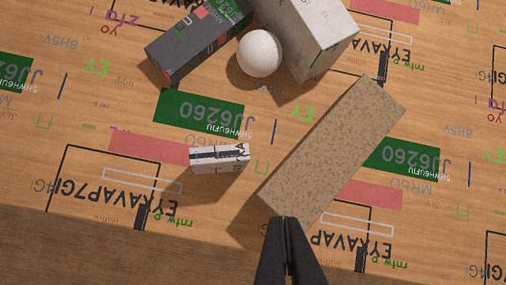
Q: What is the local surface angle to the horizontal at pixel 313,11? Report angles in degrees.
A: 0
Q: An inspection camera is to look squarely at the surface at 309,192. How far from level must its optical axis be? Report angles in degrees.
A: 90
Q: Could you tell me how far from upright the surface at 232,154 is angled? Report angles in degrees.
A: 90
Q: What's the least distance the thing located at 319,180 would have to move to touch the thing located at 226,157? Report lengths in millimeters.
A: 27
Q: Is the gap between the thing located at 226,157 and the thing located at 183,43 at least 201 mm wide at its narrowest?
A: no
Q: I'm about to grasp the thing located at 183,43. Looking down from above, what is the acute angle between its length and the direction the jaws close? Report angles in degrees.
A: 43
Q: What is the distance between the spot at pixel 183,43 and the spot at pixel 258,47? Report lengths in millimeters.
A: 91
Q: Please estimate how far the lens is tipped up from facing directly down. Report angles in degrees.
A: 13
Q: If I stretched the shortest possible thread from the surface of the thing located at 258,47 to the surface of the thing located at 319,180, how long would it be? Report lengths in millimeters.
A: 81
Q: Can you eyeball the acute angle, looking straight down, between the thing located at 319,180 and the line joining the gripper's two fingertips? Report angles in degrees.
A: 47
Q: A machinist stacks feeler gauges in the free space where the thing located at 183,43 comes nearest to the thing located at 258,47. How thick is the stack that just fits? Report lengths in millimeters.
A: 19
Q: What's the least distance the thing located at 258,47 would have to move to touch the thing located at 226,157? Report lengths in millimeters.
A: 97
